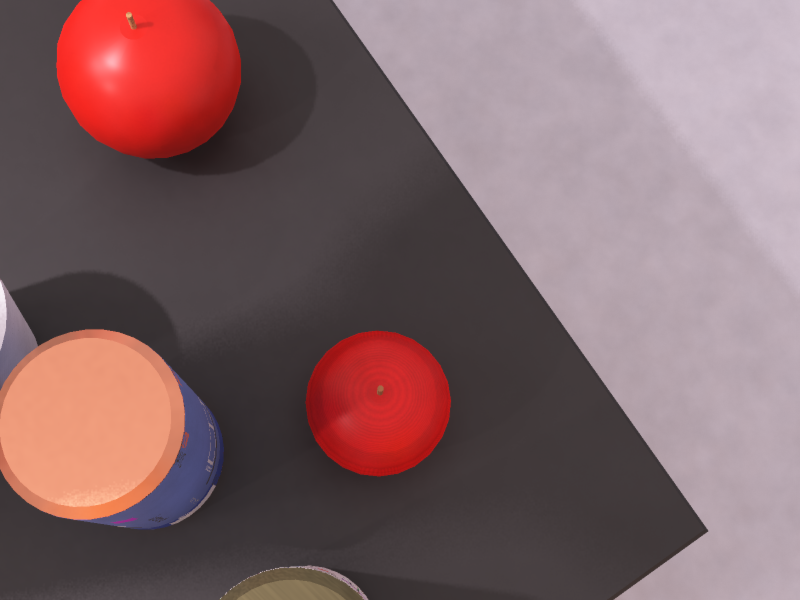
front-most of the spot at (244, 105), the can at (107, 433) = the can at (107, 433)
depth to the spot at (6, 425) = 356 millimetres
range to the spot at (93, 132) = 467 millimetres
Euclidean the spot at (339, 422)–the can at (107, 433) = 105 millimetres
